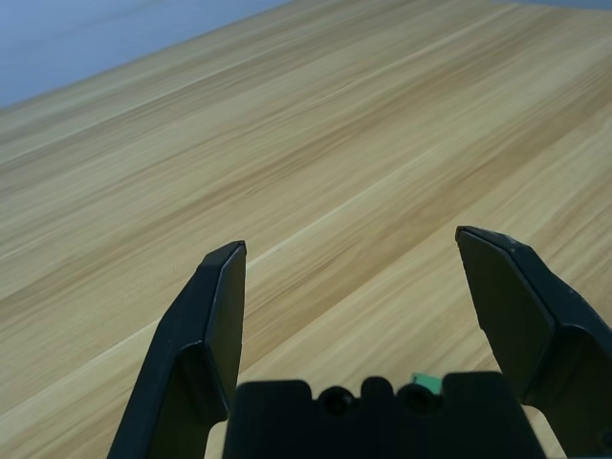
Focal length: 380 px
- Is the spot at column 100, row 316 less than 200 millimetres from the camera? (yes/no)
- No
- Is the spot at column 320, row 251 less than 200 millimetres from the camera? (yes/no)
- No
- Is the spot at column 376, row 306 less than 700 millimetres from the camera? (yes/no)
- Yes
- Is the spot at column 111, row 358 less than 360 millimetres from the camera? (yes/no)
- Yes
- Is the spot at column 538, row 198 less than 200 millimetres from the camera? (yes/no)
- No
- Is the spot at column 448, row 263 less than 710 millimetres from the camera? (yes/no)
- Yes
